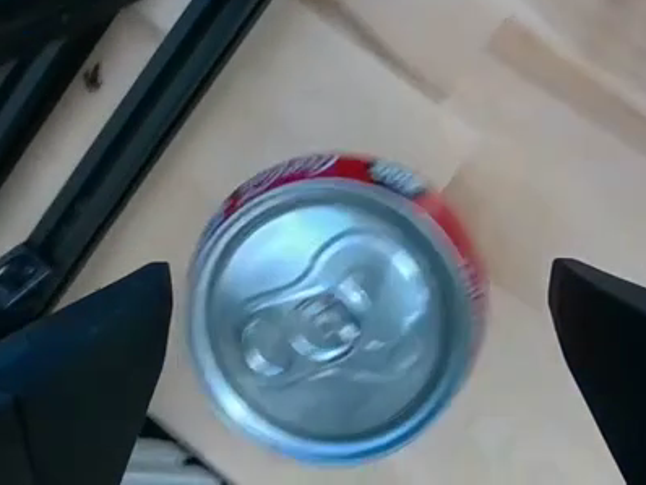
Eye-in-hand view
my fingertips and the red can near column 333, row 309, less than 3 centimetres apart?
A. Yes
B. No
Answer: A
